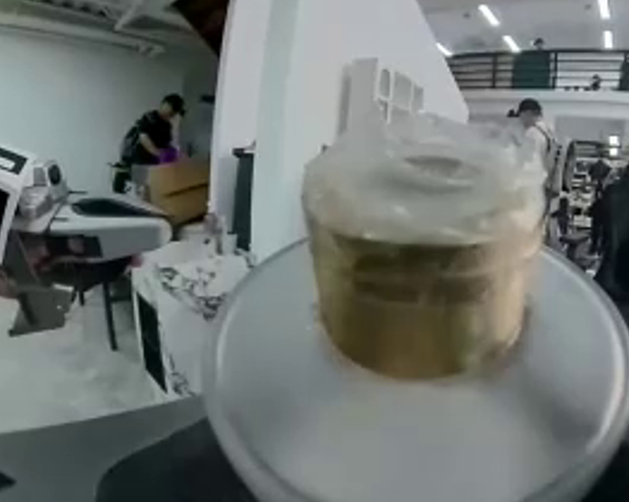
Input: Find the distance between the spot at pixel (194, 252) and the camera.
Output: It's roughly 1833 millimetres from the lens.
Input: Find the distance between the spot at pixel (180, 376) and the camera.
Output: It's roughly 1679 millimetres from the lens.
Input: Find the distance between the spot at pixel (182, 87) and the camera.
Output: It's roughly 4737 millimetres from the lens.
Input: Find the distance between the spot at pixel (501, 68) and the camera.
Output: It's roughly 5988 millimetres from the lens.
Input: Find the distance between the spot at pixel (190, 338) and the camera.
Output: It's roughly 1682 millimetres from the lens.
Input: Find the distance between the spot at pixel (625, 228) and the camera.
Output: It's roughly 1322 millimetres from the lens.
